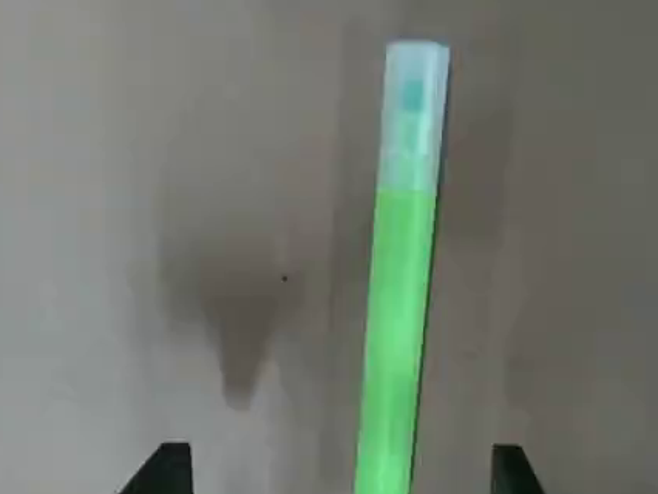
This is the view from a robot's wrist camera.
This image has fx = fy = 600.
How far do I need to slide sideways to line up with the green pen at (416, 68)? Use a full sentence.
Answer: Taken left-right from the claw, the green pen is located 1.8 centimeters to the right.
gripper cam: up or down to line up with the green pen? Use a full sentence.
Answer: In the camera picture, the vertical way to aim at the green pen is up.
